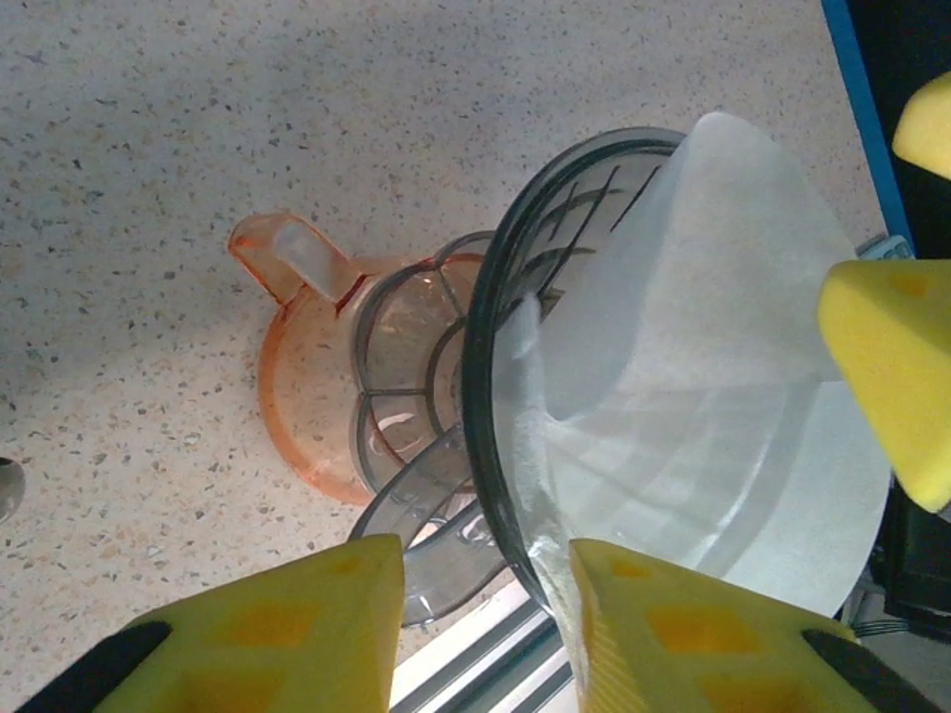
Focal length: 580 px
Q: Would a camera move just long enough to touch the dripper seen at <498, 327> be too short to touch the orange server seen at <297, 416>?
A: yes
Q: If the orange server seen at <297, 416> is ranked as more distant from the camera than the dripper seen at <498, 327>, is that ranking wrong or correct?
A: correct
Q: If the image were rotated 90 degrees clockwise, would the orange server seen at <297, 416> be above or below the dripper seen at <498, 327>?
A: above
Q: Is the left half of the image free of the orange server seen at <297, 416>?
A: no
